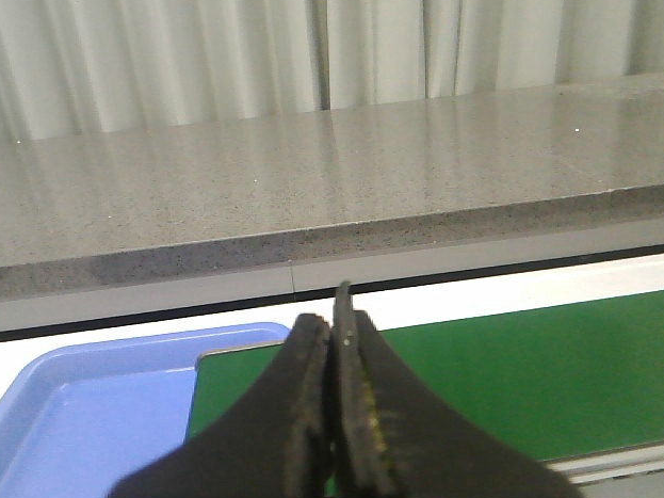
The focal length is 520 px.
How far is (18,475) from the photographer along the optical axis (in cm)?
43.1

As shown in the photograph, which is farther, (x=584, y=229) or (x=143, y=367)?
(x=584, y=229)

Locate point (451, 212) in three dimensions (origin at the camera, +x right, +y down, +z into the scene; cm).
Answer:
(13.8, -4.2, 60.1)

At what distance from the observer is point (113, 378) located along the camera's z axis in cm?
52.8

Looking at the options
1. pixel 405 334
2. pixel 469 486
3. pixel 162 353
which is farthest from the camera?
pixel 162 353

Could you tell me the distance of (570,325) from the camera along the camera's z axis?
1.426ft

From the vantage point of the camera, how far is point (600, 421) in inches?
13.51

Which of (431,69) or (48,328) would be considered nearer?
(48,328)

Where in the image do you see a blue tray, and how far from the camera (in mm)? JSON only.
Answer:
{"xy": [86, 420], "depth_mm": 481}

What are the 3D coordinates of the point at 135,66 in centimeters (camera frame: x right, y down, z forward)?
(-41.7, -38.8, 110.3)

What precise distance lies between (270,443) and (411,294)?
22.35 inches

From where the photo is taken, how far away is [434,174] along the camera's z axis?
28.71 inches

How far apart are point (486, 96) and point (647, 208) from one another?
0.625 metres

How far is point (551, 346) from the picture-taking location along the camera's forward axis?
415 millimetres

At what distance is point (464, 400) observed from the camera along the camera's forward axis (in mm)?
373

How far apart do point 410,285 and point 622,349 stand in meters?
0.274

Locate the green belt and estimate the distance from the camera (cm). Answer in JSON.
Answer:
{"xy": [501, 366], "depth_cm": 40.0}

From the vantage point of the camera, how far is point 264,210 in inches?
25.71

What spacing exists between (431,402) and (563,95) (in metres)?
1.183
